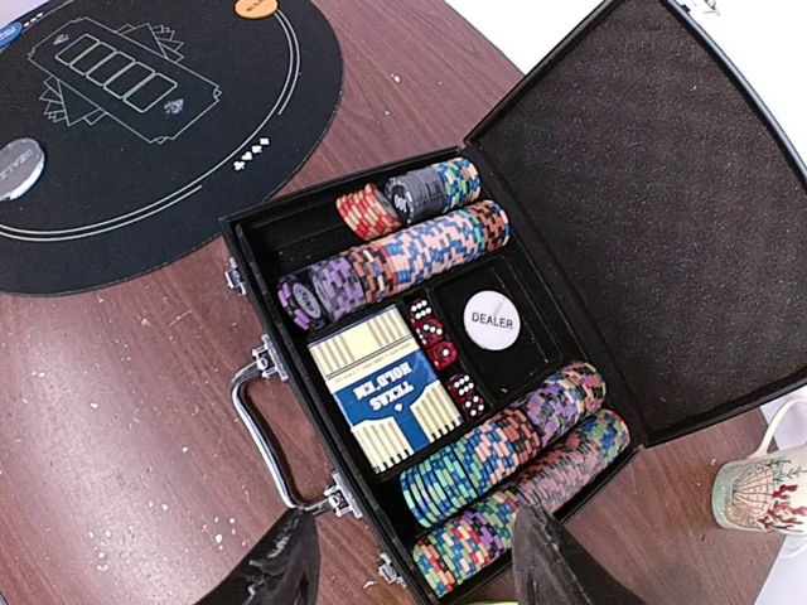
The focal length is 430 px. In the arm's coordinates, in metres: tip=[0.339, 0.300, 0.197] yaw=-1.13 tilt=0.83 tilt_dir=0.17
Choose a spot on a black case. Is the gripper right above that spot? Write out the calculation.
Black case: pixel (643, 173)
Going straight down, the gripper lands at: (341, 491)
Error right in the image ≈ 0.185 m
Error up in the image ≈ 0.190 m
Image right, in the arm's axes = (cos(yaw), sin(yaw)) = (cos(-1.13), sin(-1.13)) = (0.427, -0.904)
Image up, in the arm's axes = (-sin(yaw), cos(yaw)) = (0.904, 0.427)
Move = error right * image right + error up * image up = 0.185 * (0.427, -0.904) + 0.190 * (0.904, 0.427) = (0.251, -0.086) m
New position = tip + move = (0.339, 0.300) + (0.251, -0.086) = (0.590, 0.214) m
Length of the move = sqrt(0.251^2 + (-0.086)^2) = 0.265 m
Lined up (within 0.02 m)? 0.265 >= 0.02, so no
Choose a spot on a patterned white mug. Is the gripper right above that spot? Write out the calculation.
Patterned white mug: pixel (760, 490)
Going straight down, the gripper lands at: (341, 491)
Error right in the image ≈ 0.372 m
Error up in the image ≈ -0.051 m
Image right, in the arm's axes = (cos(yaw), sin(yaw)) = (cos(-1.13), sin(-1.13)) = (0.427, -0.904)
Image up, in the arm's axes = (-sin(yaw), cos(yaw)) = (0.904, 0.427)
Move = error right * image right + error up * image up = 0.372 * (0.427, -0.904) + (-0.051) * (0.904, 0.427) = (0.113, -0.358) m
New position = tip + move = (0.339, 0.300) + (0.113, -0.358) = (0.452, -0.058) m
Length of the move = sqrt(0.113^2 + (-0.358)^2) = 0.375 m
Lined up (within 0.02 m)? 0.375 >= 0.02, so no
